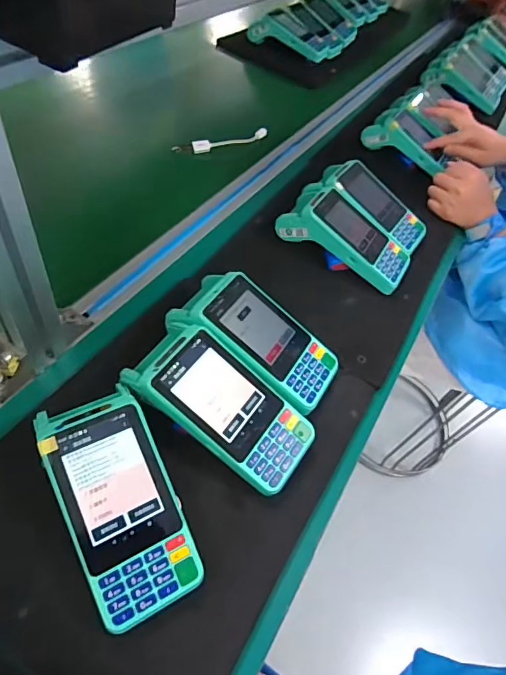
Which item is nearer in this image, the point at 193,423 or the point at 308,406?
the point at 193,423

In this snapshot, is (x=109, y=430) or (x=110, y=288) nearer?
(x=109, y=430)

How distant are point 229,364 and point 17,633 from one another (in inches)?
9.56

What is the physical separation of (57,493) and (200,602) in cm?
13.0

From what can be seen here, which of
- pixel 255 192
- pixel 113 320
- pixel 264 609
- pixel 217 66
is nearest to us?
pixel 264 609

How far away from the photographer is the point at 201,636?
0.30 metres

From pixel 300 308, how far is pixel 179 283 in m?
0.15

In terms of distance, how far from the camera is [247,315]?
425 mm

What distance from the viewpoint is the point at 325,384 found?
1.412ft

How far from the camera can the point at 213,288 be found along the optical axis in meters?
0.43

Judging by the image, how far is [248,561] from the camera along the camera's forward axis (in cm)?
34.0

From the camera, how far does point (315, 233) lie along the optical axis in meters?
0.54

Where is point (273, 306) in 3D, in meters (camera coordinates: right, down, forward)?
(0.022, -0.032, 0.447)

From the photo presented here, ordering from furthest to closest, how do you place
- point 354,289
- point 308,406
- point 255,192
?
point 255,192, point 354,289, point 308,406

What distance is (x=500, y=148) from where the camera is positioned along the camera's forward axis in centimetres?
71.0

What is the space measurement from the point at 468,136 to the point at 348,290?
39.3cm

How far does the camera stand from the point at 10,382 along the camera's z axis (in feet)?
1.31

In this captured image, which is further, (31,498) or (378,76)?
(378,76)

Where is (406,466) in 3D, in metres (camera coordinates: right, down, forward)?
(0.440, 0.370, 1.228)

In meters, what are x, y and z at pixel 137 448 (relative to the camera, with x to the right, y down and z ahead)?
(-0.088, 0.085, 0.329)

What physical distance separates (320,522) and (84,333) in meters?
0.30

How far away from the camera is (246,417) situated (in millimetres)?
371

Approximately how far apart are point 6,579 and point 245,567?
17.2 cm
